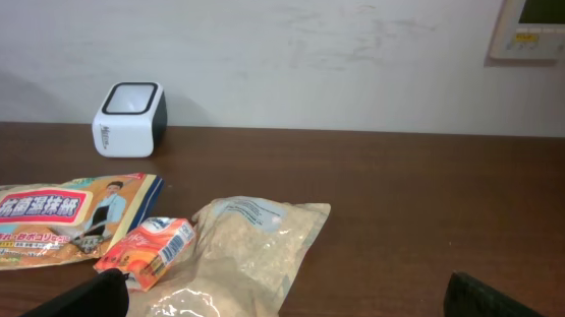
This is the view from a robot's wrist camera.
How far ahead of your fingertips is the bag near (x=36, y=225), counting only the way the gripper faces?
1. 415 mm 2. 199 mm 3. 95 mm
2. 199 mm
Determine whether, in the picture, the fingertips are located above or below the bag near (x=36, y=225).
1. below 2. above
1. below
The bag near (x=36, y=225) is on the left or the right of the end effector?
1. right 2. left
2. left
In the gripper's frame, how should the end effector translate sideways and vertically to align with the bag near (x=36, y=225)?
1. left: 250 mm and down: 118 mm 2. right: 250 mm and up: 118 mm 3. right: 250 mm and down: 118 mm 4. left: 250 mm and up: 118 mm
1. left: 250 mm and down: 118 mm
